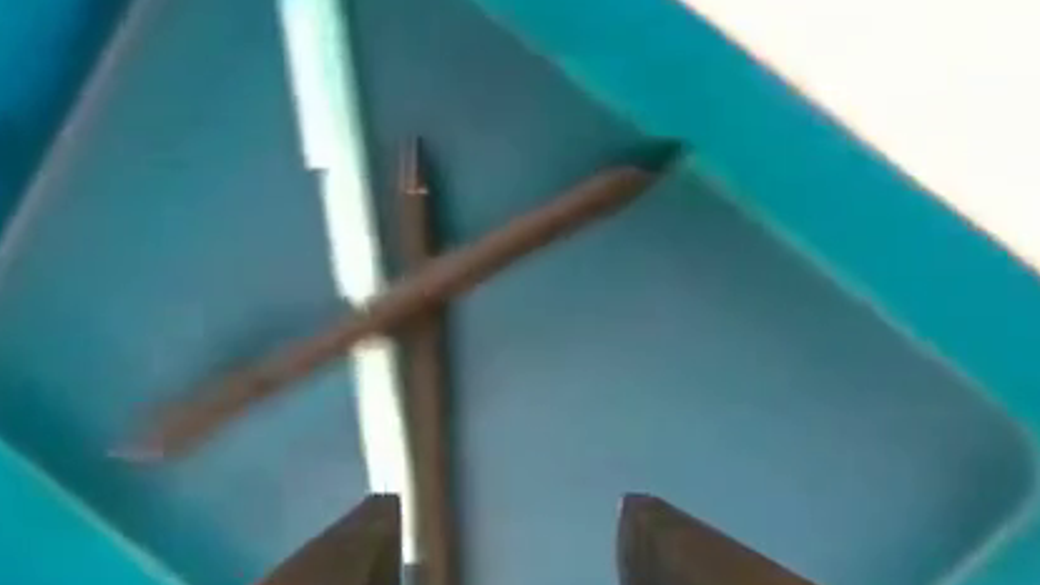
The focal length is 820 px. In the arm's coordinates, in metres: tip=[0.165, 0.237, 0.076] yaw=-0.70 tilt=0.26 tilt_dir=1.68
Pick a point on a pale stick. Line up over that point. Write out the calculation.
Pale stick: pixel (340, 212)
Spot straight below the gripper: (564, 411)
Error right in the picture ≈ -0.054 m
Error up in the picture ≈ 0.047 m
Picture right, in the arm's axes = (cos(yaw), sin(yaw)) = (cos(-0.70), sin(-0.70)) = (0.765, -0.644)
Picture up, in the arm's axes = (-sin(yaw), cos(yaw)) = (0.644, 0.765)
Move = error right × picture right + error up × picture up = -0.054 × (0.765, -0.644) + 0.047 × (0.644, 0.765) = (-0.011, 0.071) m
Goal = tip + move = (0.165, 0.237) + (-0.011, 0.071) = (0.154, 0.308) m
Distance to move = √((-0.011)² + 0.071²) = 0.072 m
Lined up before the move (within 0.02 m)? 0.072 ≥ 0.02, so no
